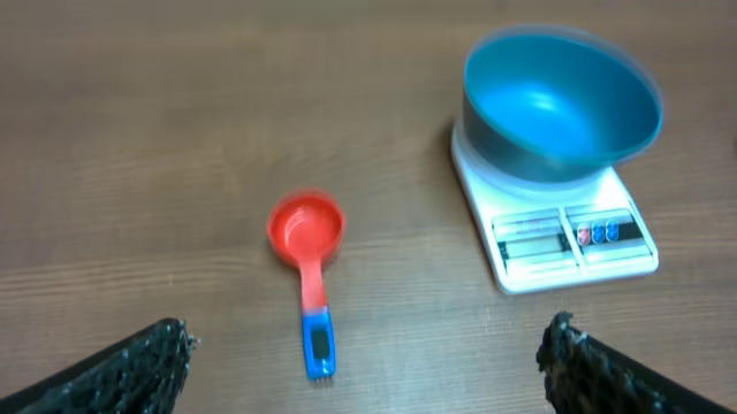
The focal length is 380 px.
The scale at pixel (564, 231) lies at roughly 0.339 meters from the camera.
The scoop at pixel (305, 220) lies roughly 0.257 meters from the fingertips.
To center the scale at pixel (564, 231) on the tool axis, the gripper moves 0.178 meters right and 0.096 meters down.
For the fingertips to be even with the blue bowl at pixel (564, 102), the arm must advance 0.332 meters.
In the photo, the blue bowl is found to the right of the gripper.
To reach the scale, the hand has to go right.
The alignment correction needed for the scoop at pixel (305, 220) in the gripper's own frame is 0.058 meters left and 0.090 meters down.
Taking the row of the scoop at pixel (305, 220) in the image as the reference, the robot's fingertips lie below it.
